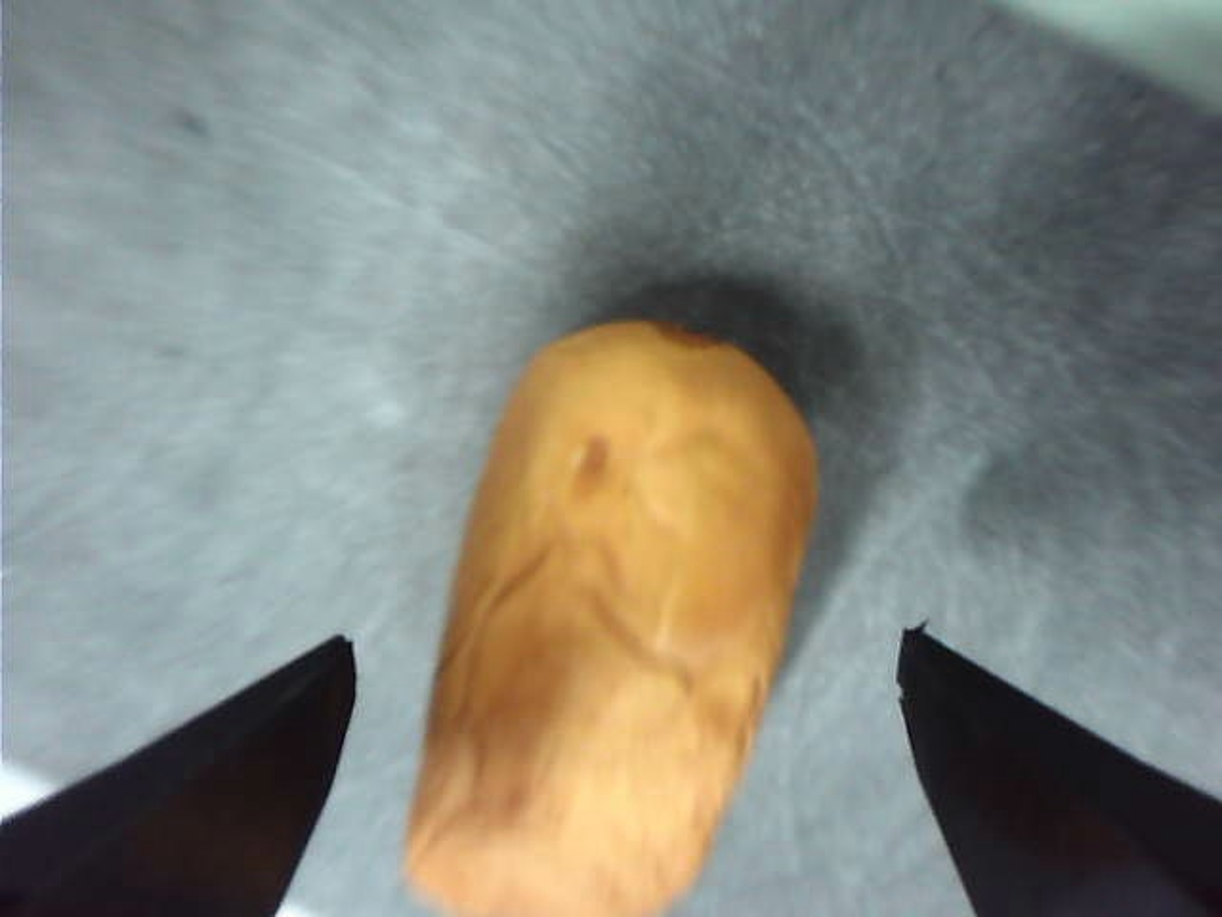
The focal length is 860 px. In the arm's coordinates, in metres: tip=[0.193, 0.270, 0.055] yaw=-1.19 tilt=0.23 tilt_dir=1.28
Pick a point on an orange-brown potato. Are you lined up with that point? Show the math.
Orange-brown potato: pixel (625, 581)
Going straight down, the gripper lands at: (633, 662)
Gap right in the image ≈ 0.000 m
Gap up in the image ≈ 0.016 m
Image right, in the arm's axes = (cos(yaw), sin(yaw)) = (cos(-1.19), sin(-1.19)) = (0.372, -0.928)
Image up, in the arm's axes = (-sin(yaw), cos(yaw)) = (0.928, 0.372)
Move = gap right × image right + gap up × image up = 0.000 × (0.372, -0.928) + 0.016 × (0.928, 0.372) = (0.015, 0.006) m
Target = tip + move = (0.193, 0.270) + (0.015, 0.006) = (0.208, 0.276) m
Distance to move = √(0.015² + 0.006²) = 0.016 m
Lined up (within 0.02 m)? 0.016 < 0.02, so yes
